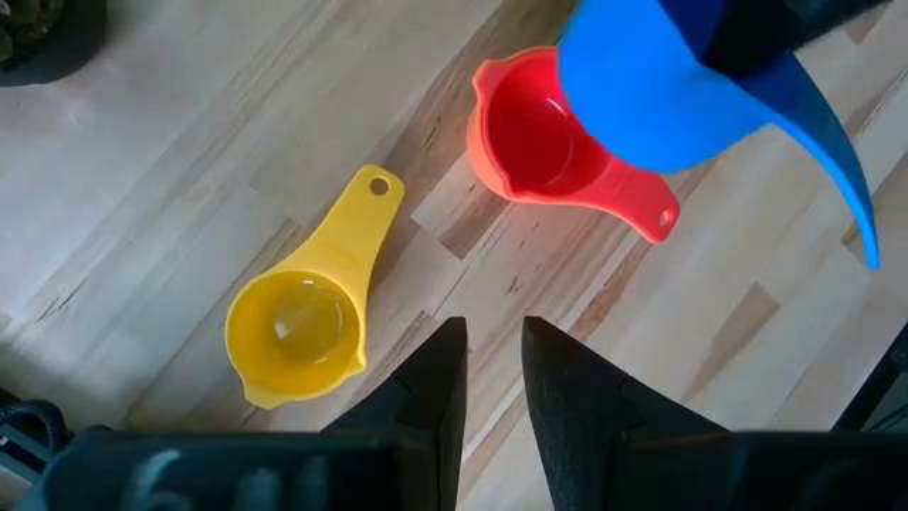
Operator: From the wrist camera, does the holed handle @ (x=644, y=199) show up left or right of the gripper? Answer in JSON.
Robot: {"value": "right"}
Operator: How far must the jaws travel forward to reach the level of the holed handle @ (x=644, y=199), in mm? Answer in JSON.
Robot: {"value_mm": 166}
